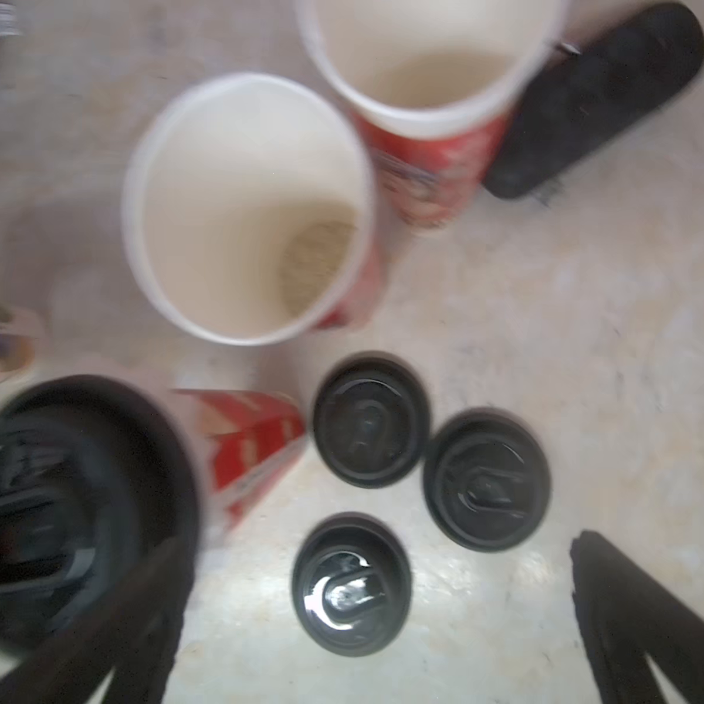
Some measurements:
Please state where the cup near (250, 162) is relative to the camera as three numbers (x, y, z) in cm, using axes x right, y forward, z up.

-5.8, 18.1, 7.8

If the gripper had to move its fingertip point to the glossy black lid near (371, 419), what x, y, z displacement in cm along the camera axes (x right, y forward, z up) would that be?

-0.5, 18.5, 0.2

